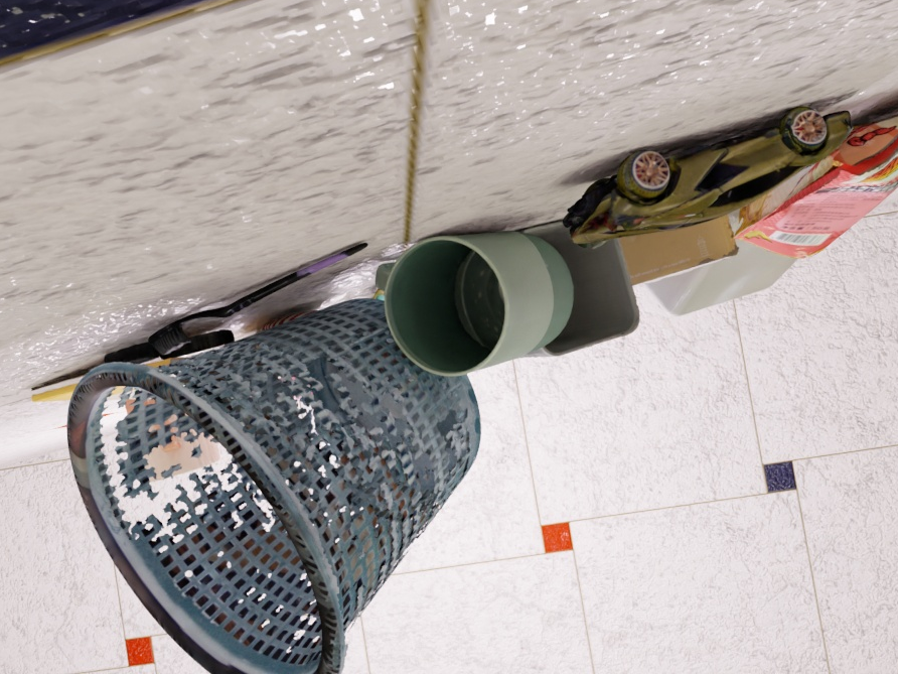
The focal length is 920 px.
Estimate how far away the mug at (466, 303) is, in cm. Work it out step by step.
Opposite edges: (384, 300), (573, 300)
Real size ≈ 11.9 cm
Size in the image = 573 - 384 = 189 px
Depth = focal length * real size / size in the image = 920 * 11.9 / 189 = 57.9 cm
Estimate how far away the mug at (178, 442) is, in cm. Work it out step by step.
Opposite edges: (146, 465), (216, 442)
Real size ≈ 7.5 cm
Size in the image = sqrt((216 - 146)^2 + (465 - 442)^2) = 74 px
Depth = focal length * real size / size in the image = 920 * 7.5 / 74 = 93.2 cm
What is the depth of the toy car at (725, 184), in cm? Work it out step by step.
Opposite edges: (563, 219), (845, 140)
Real size ≈ 15.2 cm
Size in the image = sqrt((845 - 563)^2 + (219 - 140)^2) = 293 px
Depth = focal length * real size / size in the image = 920 * 15.2 / 293 = 47.7 cm
